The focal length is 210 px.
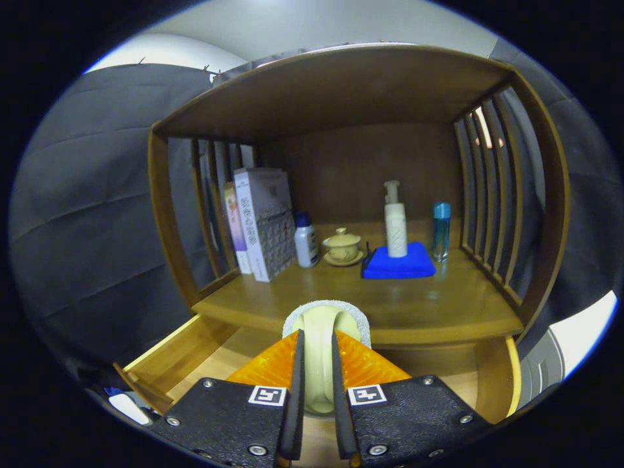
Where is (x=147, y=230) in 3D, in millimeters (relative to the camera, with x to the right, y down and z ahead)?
(-693, -26, 705)

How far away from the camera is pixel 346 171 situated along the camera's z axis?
0.502m

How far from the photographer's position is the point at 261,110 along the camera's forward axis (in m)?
0.302

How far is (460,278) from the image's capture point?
0.306m

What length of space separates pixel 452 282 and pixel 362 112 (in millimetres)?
407

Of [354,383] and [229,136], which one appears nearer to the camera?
[354,383]

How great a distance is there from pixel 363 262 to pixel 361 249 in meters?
0.093

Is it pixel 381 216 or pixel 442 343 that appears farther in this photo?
pixel 381 216

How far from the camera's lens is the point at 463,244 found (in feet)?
1.388

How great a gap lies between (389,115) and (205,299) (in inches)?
22.37

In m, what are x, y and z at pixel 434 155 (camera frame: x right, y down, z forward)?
(0.289, -0.218, 0.415)

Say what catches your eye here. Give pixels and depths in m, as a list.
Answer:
- open drawer (179, 357): 0.259 m
- counter (413, 305): 0.265 m
- blue cloth (400, 266): 0.364 m

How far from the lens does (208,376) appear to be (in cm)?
26.5

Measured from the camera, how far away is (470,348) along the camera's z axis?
24.7 centimetres

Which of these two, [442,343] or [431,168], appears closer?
[442,343]

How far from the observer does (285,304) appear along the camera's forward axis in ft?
1.058

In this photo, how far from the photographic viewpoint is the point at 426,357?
0.864ft

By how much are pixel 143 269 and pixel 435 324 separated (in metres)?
0.977
